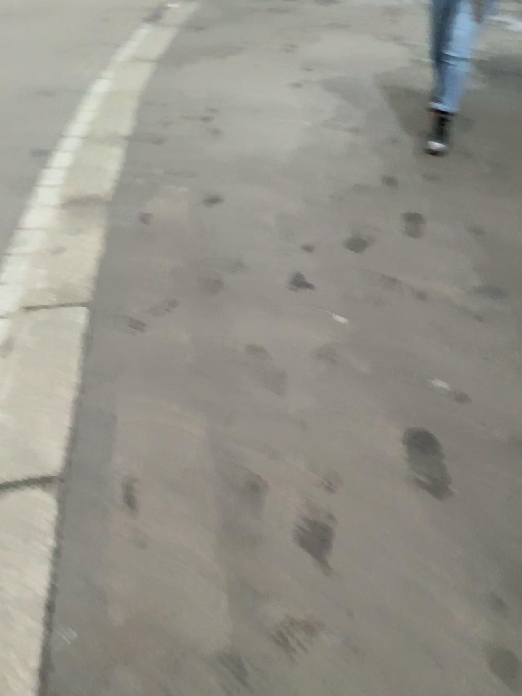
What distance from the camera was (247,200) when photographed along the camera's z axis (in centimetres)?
294

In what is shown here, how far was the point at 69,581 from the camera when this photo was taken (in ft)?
4.81

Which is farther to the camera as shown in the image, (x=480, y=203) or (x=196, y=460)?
(x=480, y=203)

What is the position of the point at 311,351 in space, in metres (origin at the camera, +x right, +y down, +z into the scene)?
(0.16, 0.01, 2.09)

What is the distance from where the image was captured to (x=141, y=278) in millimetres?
2418

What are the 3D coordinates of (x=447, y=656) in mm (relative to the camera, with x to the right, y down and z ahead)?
(379, 628, 1330)

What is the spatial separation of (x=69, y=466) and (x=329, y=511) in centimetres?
70

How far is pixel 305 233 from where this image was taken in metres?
2.70

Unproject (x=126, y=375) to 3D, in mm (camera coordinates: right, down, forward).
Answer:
(-421, 87, 1997)

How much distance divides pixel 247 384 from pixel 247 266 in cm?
68

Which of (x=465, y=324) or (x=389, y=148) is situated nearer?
(x=465, y=324)

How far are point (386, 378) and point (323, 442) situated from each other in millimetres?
341

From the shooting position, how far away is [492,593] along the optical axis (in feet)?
4.72

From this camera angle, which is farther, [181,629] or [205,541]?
[205,541]

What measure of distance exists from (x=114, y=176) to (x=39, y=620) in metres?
2.32

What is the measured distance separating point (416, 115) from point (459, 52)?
0.73 meters

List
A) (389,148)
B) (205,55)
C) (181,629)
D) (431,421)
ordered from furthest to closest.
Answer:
(205,55), (389,148), (431,421), (181,629)

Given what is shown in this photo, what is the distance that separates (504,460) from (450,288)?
830 mm

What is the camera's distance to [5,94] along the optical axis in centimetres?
419

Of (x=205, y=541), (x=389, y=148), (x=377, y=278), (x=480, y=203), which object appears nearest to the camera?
(x=205, y=541)

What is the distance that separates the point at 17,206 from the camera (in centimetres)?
295

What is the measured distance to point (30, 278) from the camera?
2.47 m

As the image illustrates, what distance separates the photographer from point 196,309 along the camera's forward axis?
226cm
